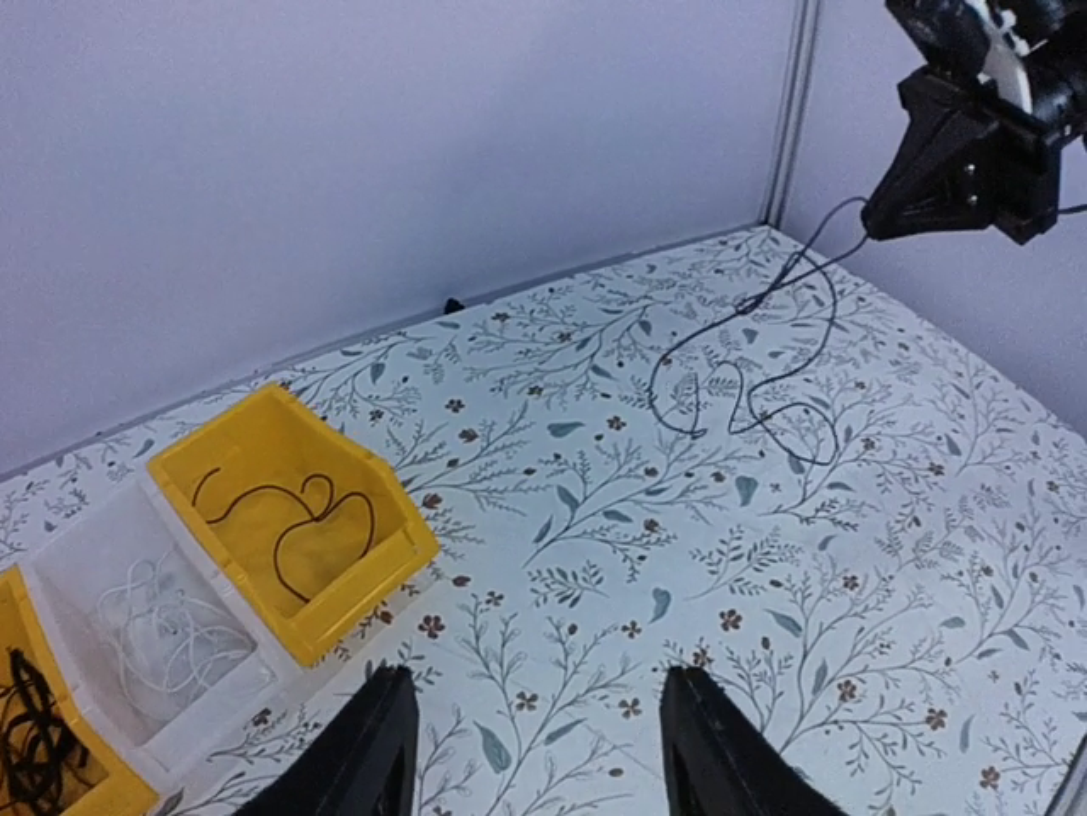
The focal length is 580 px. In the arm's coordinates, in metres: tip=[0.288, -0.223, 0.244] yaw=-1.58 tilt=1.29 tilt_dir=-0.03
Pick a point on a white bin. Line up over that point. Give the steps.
White bin: pixel (179, 619)
Spot straight below the gripper: below the picture
Offset right in the picture ≈ -0.239 m
Offset up in the picture ≈ 0.111 m
Picture right, in the arm's axes = (cos(yaw), sin(yaw)) = (cos(-1.58), sin(-1.58)) = (-0.009, -1.000)
Picture up, in the arm's axes = (-sin(yaw), cos(yaw)) = (1.000, -0.009)
Move = offset right · picture right + offset up · picture up = -0.239 · (-0.009, -1.000) + 0.111 · (1.000, -0.009) = (0.113, 0.238) m
Target = tip + move = (0.288, -0.223) + (0.113, 0.238) = (0.401, 0.015) m
Length of the move = √(0.113² + 0.238²) = 0.263 m
Lined up before moving (within 0.02 m)? 0.263 ≥ 0.02, so no
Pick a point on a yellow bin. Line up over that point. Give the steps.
Yellow bin: pixel (303, 517)
Spot straight below the gripper: below the picture
Offset right in the picture ≈ -0.167 m
Offset up in the picture ≈ 0.210 m
Picture right, in the arm's axes = (cos(yaw), sin(yaw)) = (cos(-1.58), sin(-1.58)) = (-0.009, -1.000)
Picture up, in the arm's axes = (-sin(yaw), cos(yaw)) = (1.000, -0.009)
Move = offset right · picture right + offset up · picture up = -0.167 · (-0.009, -1.000) + 0.210 · (1.000, -0.009) = (0.212, 0.165) m
Target = tip + move = (0.288, -0.223) + (0.212, 0.165) = (0.500, -0.058) m
Length of the move = √(0.212² + 0.165²) = 0.269 m
Lined up before moving (within 0.02 m)? 0.269 ≥ 0.02, so no
